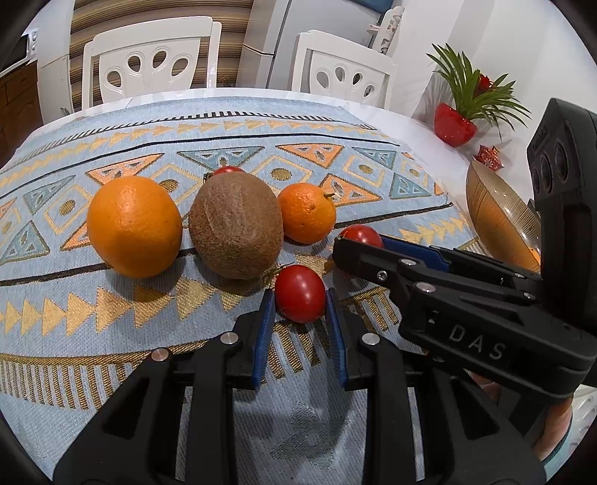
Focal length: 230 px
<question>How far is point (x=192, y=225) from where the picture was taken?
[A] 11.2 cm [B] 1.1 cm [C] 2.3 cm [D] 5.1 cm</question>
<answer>[A]</answer>
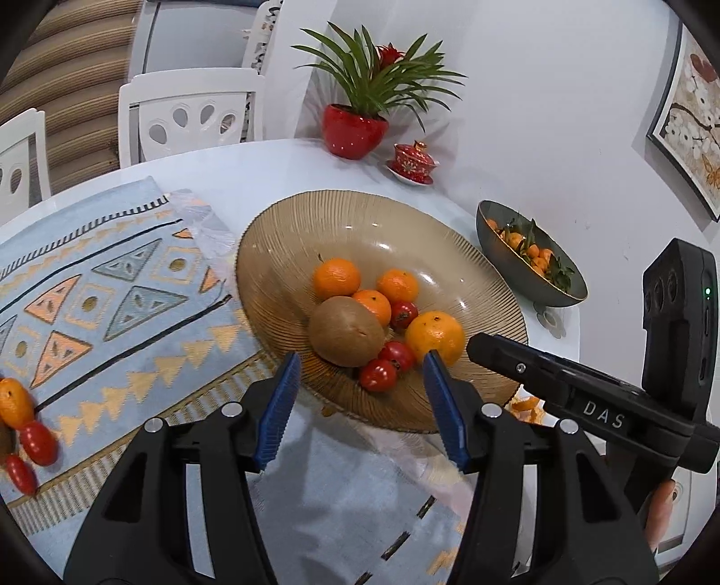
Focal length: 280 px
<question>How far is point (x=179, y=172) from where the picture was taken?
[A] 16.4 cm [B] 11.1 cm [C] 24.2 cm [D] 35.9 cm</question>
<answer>[D]</answer>
